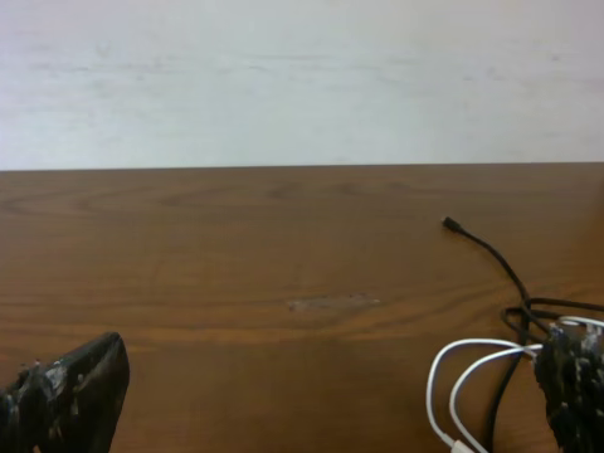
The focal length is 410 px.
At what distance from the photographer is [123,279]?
0.390 meters

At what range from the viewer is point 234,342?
1.066 ft

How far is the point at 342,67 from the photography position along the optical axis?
1.804 ft

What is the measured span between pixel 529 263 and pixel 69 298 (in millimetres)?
442

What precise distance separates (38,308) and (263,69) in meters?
0.378

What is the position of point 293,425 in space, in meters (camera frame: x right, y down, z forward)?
(-0.005, 0.129, 0.264)

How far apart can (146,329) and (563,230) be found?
458mm

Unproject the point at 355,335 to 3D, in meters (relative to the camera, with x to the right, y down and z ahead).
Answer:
(0.044, 0.088, 0.330)

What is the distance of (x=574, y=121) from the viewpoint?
1.979 feet

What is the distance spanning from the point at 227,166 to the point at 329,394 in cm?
41.0

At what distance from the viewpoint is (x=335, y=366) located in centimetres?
30.3

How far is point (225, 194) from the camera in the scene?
538 millimetres

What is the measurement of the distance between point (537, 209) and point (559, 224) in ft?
0.122

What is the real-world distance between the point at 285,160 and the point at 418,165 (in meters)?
0.206

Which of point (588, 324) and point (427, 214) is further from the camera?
point (427, 214)

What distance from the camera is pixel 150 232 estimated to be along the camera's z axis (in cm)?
46.0

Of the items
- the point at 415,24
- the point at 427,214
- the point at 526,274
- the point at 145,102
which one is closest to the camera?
the point at 526,274

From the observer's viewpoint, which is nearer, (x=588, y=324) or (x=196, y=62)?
(x=588, y=324)

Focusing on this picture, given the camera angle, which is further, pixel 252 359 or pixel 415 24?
pixel 415 24

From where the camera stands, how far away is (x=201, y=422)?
0.268 metres

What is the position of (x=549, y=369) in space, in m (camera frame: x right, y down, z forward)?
(0.051, 0.030, 0.081)

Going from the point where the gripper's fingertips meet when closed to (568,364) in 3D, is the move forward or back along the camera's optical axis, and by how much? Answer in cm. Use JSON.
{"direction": "back", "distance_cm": 1.9}

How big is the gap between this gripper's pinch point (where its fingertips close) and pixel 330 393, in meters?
0.207

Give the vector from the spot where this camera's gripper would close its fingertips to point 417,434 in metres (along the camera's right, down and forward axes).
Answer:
(0.068, 0.099, 0.162)

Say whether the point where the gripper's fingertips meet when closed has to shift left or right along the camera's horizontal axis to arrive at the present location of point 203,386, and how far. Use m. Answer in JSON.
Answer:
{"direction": "left", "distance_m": 0.074}

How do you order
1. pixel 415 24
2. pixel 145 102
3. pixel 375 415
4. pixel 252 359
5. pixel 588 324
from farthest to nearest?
pixel 145 102 → pixel 415 24 → pixel 588 324 → pixel 252 359 → pixel 375 415

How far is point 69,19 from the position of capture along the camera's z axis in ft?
1.666
